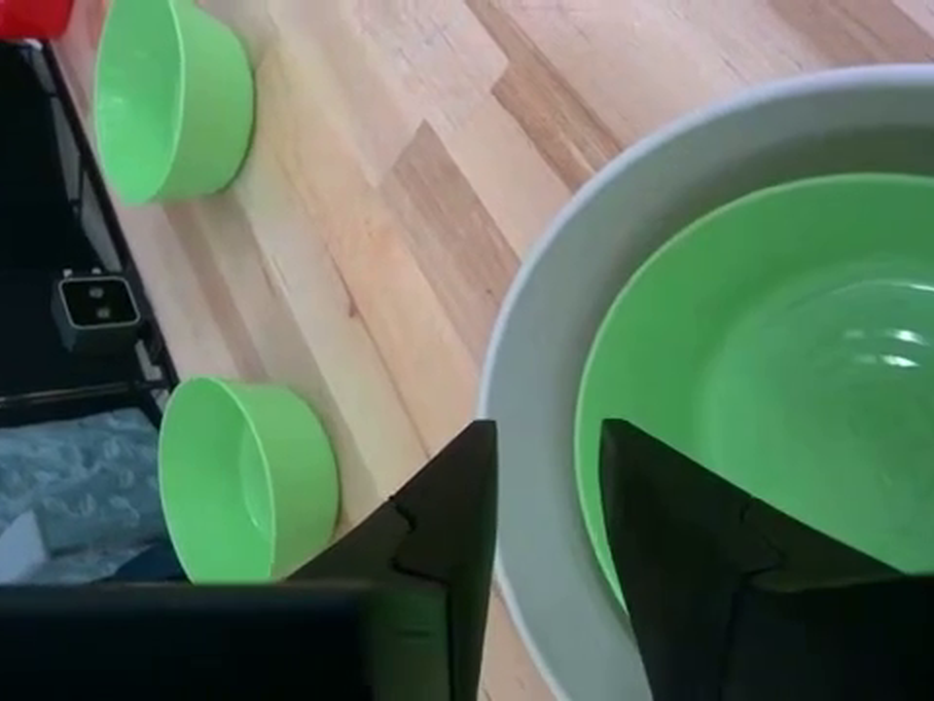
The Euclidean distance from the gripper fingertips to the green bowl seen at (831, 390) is 95 mm.
